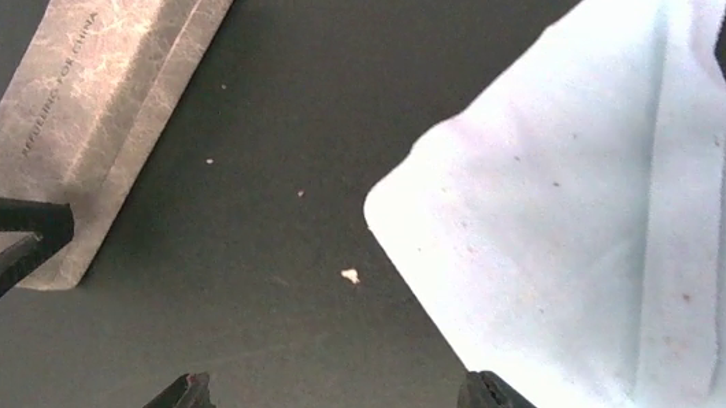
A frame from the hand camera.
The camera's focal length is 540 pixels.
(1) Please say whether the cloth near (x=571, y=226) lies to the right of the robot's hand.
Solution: yes
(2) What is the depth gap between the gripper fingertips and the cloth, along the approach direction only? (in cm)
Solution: Roughly 6.7cm.
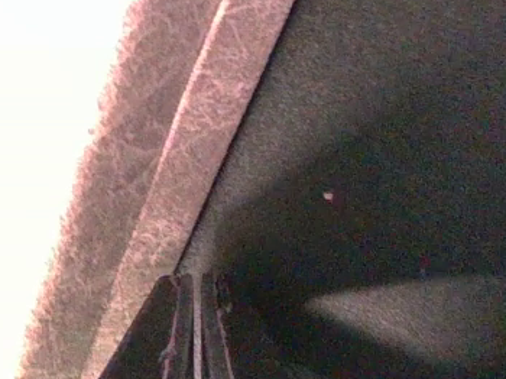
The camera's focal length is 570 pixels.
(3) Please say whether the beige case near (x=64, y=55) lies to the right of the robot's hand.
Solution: no
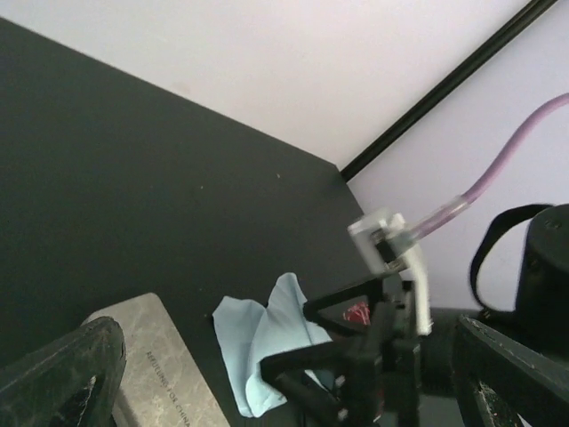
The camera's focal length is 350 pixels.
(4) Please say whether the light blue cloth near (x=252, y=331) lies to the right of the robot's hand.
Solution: no
